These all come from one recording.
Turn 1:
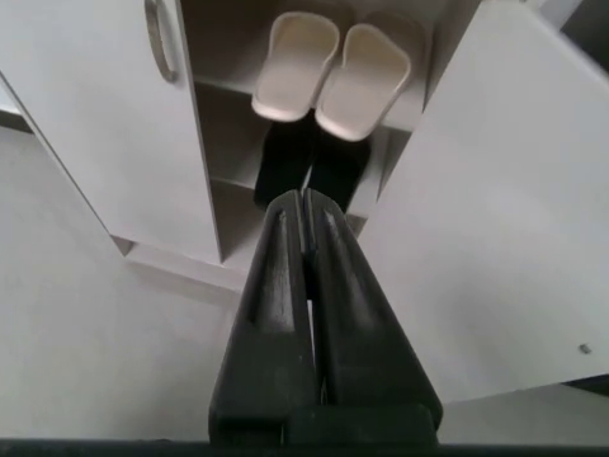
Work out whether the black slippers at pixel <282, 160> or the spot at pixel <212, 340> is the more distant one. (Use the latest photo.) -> The spot at pixel <212, 340>, by depth.
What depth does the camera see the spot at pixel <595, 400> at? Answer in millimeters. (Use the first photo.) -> Roughly 1071mm.
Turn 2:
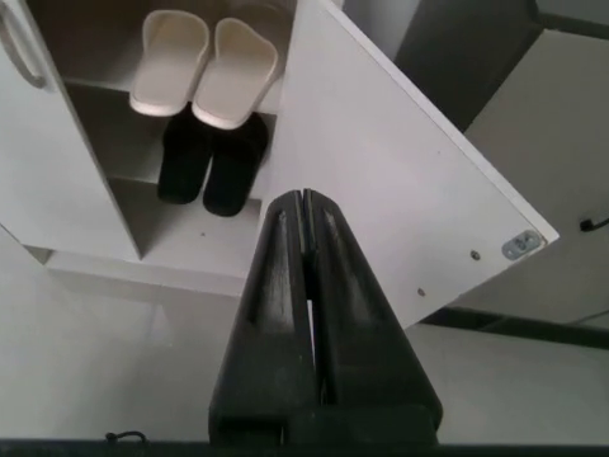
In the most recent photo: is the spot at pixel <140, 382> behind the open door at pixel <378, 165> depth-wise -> Yes
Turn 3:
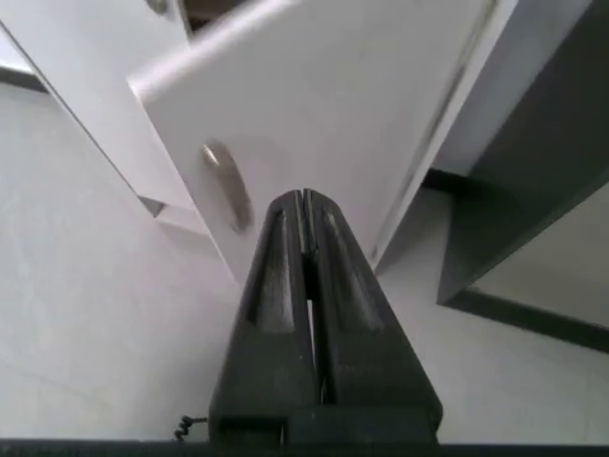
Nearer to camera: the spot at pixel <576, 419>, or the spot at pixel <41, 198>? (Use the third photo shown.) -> The spot at pixel <576, 419> is the nearer one.
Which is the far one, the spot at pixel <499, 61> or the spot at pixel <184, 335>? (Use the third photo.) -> The spot at pixel <184, 335> lies farther out.
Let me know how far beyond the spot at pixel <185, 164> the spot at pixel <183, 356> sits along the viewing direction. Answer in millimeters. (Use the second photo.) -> 283mm more distance.
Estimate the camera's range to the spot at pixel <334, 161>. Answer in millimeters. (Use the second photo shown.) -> 440mm from the camera.
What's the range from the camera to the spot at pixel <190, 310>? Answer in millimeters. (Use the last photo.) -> 992mm from the camera.
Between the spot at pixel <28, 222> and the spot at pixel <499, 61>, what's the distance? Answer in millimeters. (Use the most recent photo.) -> roughly 1141mm
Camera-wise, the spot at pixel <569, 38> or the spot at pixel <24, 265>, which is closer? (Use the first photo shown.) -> That's the spot at pixel <569, 38>.
